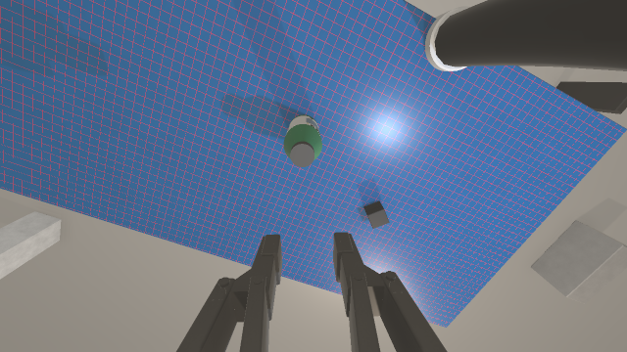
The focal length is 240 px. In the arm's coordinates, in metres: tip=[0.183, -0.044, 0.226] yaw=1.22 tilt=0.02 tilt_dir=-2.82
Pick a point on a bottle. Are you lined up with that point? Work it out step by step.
Bottle: at (303, 135)
Going straight down, the gripper lands at: (307, 162)
Offset right in the picture ≈ -0.005 m
Offset up in the picture ≈ 0.027 m
Picture right, in the arm's axes = (cos(yaw), sin(yaw)) = (cos(1.22), sin(1.22)) = (0.344, 0.939)
Picture up, in the arm's axes = (-sin(yaw), cos(yaw)) = (-0.939, 0.344)
Move = offset right × picture right + offset up × picture up = -0.005 × (0.344, 0.939) + 0.027 × (-0.939, 0.344) = (-0.027, 0.005) m
New position = tip + move = (0.183, -0.044) + (-0.027, 0.005) = (0.156, -0.039) m
Distance to move = √((-0.027)² + 0.005²) = 0.027 m
Lined up (within 0.02 m)? 0.027 ≥ 0.02, so no
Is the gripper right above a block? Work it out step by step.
Block: at (376, 214)
Going straight down, the gripper lands at: (307, 162)
Offset right in the picture ≈ 0.134 m
Offset up in the picture ≈ -0.154 m
Picture right, in the arm's axes = (cos(yaw), sin(yaw)) = (cos(1.22), sin(1.22)) = (0.344, 0.939)
Picture up, in the arm's axes = (-sin(yaw), cos(yaw)) = (-0.939, 0.344)
Move = offset right × picture right + offset up × picture up = 0.134 × (0.344, 0.939) + (-0.154) × (-0.939, 0.344) = (0.191, 0.073) m
New position = tip + move = (0.183, -0.044) + (0.191, 0.073) = (0.374, 0.029) m
Distance to move = √(0.191² + 0.073²) = 0.204 m
Lined up (within 0.02 m)? 0.204 ≥ 0.02, so no
